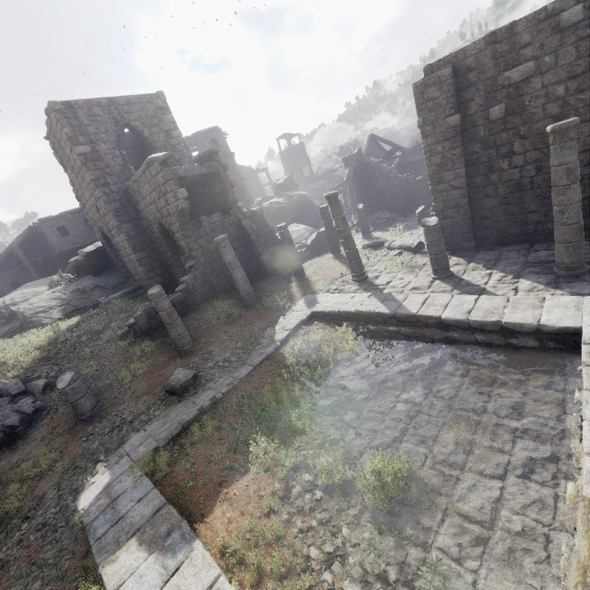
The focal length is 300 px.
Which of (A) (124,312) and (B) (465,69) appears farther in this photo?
(A) (124,312)

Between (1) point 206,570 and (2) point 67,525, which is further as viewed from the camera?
(2) point 67,525

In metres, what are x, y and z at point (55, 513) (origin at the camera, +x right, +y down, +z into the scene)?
(-5.25, 4.80, 6.47)

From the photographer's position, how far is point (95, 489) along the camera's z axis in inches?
266

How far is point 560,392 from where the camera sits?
5.47 metres

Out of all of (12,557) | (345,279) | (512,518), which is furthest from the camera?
(345,279)

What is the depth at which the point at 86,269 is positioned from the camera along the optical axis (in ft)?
71.2

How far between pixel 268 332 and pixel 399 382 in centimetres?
532

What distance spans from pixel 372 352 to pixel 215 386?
189 inches

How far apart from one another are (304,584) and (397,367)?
484cm

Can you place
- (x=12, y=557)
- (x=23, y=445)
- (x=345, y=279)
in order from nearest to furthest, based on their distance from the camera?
(x=12, y=557) → (x=23, y=445) → (x=345, y=279)

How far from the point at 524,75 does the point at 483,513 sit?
11.6 metres

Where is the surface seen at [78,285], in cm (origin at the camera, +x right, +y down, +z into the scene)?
(-1474, -66, 2011)

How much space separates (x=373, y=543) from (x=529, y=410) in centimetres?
361

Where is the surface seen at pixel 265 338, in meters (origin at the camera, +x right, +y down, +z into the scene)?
(-1.09, 1.59, 10.73)

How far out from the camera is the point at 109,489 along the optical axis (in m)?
6.54

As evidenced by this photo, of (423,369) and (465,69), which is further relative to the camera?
(465,69)

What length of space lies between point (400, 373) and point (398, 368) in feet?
0.73

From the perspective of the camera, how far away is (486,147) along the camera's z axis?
33.9 ft

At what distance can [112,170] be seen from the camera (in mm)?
15945

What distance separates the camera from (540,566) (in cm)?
354

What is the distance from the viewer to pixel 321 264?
1709cm

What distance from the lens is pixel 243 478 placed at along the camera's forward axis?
19.6 feet
